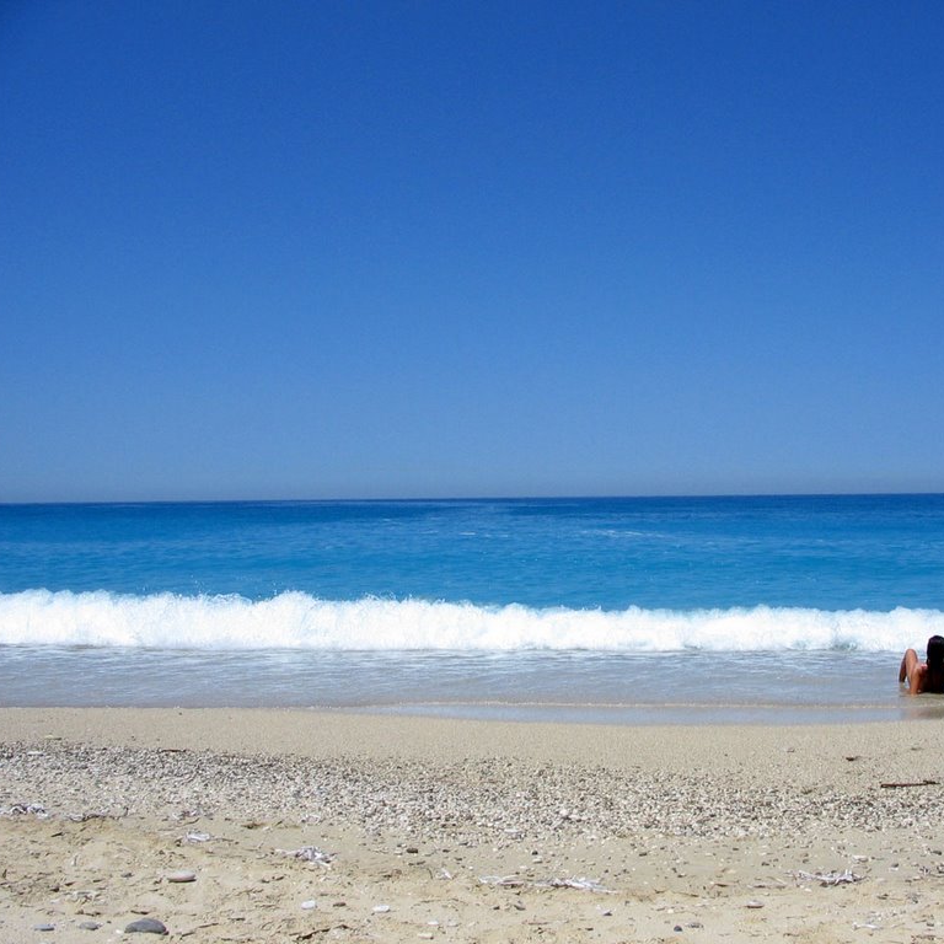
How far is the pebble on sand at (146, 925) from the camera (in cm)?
396.1
